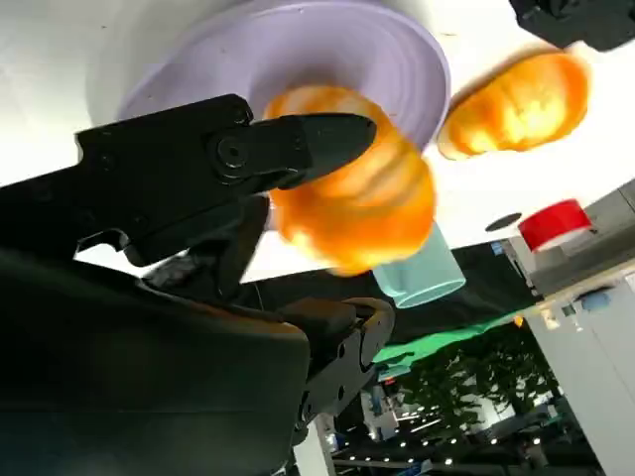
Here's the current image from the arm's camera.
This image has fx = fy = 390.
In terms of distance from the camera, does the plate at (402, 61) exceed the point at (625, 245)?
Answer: no
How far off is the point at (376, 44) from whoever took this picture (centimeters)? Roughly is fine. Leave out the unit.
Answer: 19
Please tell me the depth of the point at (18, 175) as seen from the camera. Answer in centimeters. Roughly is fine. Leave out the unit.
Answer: 22
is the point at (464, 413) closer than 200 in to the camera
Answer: yes
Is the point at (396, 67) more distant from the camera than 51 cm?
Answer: no
